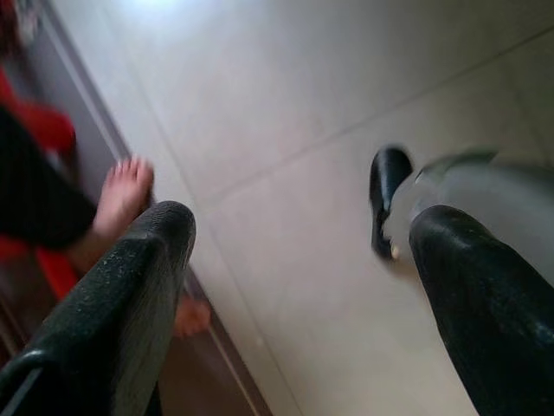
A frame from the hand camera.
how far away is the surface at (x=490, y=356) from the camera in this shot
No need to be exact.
7 centimeters.

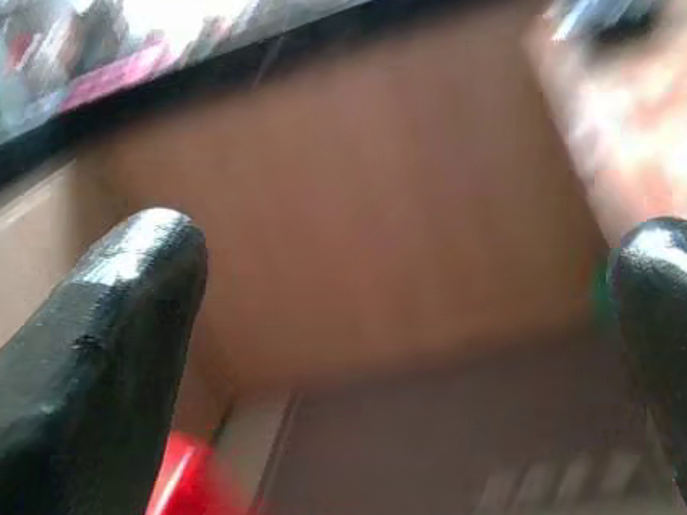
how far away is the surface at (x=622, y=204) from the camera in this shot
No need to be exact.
34 centimeters.

